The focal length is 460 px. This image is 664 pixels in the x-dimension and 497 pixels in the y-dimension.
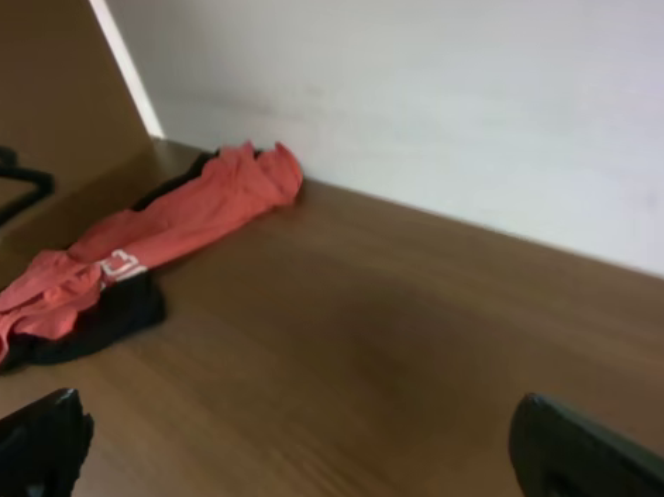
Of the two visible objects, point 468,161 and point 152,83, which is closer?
point 468,161

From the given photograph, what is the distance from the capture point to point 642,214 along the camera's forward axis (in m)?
0.53

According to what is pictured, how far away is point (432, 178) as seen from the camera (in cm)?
67.5

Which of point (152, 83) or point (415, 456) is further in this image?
point (152, 83)

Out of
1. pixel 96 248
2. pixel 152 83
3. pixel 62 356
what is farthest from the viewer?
pixel 152 83

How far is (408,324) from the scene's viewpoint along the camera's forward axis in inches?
21.96

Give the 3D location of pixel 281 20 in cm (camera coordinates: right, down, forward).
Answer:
(-7.5, -33.3, 65.9)

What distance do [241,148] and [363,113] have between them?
30.9 cm

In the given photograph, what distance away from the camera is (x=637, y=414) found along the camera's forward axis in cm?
44.1

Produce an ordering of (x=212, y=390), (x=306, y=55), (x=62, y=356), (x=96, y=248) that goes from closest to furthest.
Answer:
(x=212, y=390) < (x=62, y=356) < (x=306, y=55) < (x=96, y=248)

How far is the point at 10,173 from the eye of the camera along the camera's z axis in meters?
0.32

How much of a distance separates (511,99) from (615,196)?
16.0 centimetres

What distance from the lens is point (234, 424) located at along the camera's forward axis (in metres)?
0.49

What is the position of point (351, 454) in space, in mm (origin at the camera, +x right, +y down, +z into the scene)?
(18, 200, 446)

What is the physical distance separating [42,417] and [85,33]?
1056 millimetres

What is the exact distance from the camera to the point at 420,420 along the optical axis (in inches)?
18.28

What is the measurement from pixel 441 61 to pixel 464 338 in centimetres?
32.8

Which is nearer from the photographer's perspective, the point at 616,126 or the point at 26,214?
the point at 616,126

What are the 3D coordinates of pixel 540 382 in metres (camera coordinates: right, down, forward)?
(0.210, 0.136, 0.478)

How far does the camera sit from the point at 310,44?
65.3cm

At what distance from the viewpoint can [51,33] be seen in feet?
2.78

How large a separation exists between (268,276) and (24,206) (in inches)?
14.02

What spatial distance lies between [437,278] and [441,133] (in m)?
0.19
